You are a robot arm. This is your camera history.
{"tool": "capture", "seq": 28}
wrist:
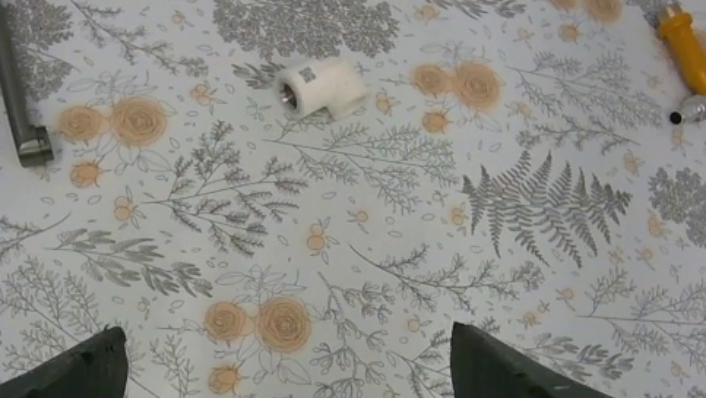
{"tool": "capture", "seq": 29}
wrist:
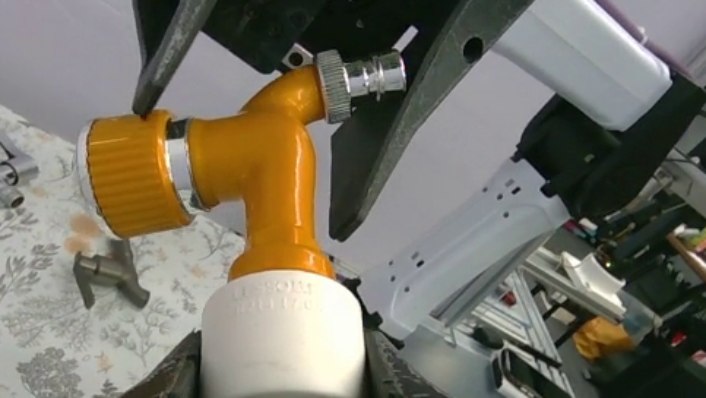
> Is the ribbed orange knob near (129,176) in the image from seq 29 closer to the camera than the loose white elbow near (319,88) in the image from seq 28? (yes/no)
yes
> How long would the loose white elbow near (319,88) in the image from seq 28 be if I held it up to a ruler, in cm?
6.2 cm
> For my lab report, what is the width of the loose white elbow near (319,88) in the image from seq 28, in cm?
4.1 cm
